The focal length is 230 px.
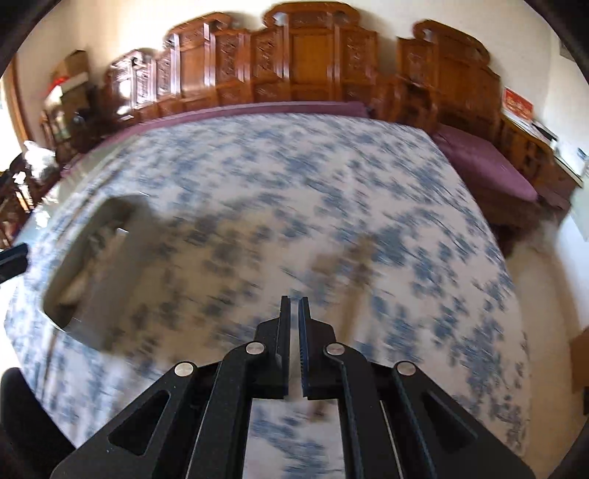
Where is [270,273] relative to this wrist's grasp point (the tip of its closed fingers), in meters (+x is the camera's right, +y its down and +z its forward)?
(-0.025, -0.011, 0.106)

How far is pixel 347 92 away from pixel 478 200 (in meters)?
0.833

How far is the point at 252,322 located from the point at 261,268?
0.199 feet

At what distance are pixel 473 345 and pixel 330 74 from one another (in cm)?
126.5

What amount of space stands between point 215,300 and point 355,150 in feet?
1.212

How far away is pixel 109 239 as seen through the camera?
0.850 ft

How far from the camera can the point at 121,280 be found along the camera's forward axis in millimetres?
209

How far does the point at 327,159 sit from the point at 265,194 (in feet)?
0.475

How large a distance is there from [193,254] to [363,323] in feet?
0.667

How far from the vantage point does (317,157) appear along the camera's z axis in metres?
0.389

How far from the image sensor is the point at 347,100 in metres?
0.995

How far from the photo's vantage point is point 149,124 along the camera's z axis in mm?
1122

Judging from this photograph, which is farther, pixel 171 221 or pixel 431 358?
pixel 171 221

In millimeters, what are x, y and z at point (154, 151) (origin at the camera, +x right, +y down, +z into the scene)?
(-372, -262, 486)

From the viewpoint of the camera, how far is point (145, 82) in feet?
3.344

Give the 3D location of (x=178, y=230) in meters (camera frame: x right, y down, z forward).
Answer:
(-0.157, -0.025, 0.283)

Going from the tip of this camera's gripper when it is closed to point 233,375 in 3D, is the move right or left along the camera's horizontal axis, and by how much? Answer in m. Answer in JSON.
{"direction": "left", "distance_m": 0.020}

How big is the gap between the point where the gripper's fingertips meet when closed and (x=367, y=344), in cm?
9.7

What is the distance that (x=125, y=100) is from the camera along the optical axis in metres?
1.099

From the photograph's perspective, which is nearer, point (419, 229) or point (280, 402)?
point (280, 402)

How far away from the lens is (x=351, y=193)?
31.6cm

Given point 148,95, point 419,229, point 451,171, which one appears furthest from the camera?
point 148,95

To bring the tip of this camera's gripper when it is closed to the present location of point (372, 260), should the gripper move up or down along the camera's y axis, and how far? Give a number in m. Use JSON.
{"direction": "up", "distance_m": 0.024}

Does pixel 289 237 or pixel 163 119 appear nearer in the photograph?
pixel 289 237

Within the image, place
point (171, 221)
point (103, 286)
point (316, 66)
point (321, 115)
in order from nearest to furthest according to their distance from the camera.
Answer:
point (103, 286)
point (171, 221)
point (321, 115)
point (316, 66)

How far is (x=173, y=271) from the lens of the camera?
0.239 m

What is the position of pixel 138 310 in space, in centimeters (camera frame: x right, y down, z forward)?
(-17.5, 6.9, 20.7)
